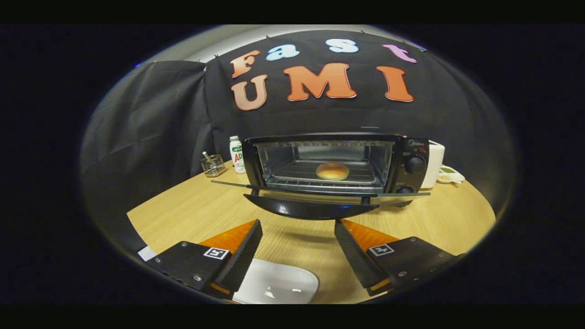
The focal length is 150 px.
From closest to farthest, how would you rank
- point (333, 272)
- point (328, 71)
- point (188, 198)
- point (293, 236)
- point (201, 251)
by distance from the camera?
point (201, 251) < point (333, 272) < point (293, 236) < point (188, 198) < point (328, 71)

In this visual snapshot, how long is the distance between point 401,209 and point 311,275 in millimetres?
249

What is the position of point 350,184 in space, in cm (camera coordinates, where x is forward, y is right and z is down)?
(29.1, 11.1, 4.1)

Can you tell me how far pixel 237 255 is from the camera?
74mm

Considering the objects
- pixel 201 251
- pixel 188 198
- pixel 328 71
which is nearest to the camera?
pixel 201 251

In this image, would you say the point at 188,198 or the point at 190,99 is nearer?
the point at 188,198

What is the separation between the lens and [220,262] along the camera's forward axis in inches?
2.23

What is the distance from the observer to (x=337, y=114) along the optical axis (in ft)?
2.31

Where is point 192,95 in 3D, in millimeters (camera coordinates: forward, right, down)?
(782, -808, -637)

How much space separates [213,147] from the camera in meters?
1.09

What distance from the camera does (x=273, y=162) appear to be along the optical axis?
0.39 meters

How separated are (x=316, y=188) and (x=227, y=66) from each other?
1133mm

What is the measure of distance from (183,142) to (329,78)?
1.09m

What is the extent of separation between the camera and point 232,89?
82.3cm

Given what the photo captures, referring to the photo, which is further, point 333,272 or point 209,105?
point 209,105

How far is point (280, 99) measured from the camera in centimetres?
77.2

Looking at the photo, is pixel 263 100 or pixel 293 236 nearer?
pixel 293 236

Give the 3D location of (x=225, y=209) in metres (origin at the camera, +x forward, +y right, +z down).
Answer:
(0.346, -0.191, 0.130)

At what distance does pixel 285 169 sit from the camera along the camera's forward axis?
1.332 feet

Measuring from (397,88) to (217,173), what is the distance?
3.401 ft

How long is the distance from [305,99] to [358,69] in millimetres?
365

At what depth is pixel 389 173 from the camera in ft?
0.73

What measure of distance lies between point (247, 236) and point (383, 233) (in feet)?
0.38
